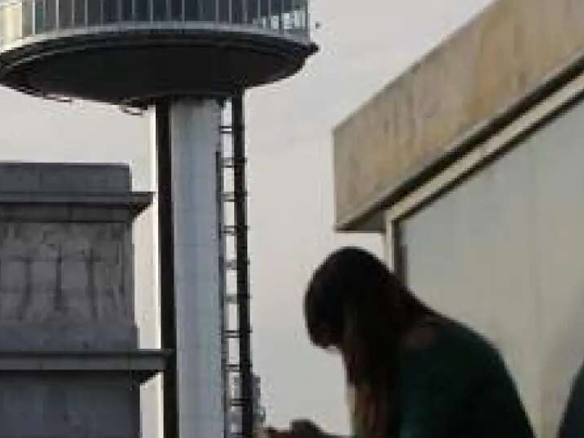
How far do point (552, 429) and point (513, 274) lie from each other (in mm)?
524

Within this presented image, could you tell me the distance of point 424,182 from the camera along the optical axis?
14.5 meters

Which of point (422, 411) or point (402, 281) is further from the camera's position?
point (402, 281)

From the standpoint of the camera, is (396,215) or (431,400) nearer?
(431,400)

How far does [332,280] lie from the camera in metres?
12.0

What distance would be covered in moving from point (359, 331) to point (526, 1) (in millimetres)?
1657

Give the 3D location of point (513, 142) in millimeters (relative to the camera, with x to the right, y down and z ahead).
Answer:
(624, -215, 13585)

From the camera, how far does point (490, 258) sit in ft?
46.0

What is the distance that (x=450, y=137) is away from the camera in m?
14.1

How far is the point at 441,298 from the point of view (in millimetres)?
14524

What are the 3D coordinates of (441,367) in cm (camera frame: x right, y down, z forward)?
(37, 36, 1185)

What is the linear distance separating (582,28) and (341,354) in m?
1.21

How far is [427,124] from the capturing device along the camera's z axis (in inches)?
566

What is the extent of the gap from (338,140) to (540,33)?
8.61ft

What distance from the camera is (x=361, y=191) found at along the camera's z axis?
1521 centimetres

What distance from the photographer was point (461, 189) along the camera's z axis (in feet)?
46.6

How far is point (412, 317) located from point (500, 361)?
0.26m

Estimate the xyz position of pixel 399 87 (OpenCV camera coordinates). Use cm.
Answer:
(33, -41, 1490)

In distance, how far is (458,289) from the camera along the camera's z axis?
1432 centimetres

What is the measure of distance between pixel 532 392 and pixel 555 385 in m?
0.27
